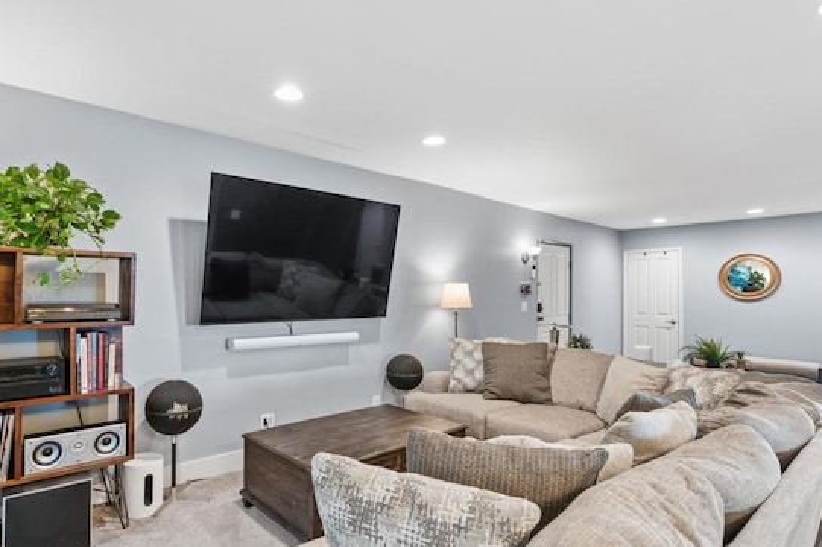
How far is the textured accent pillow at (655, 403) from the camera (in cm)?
180.5
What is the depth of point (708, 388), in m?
2.51
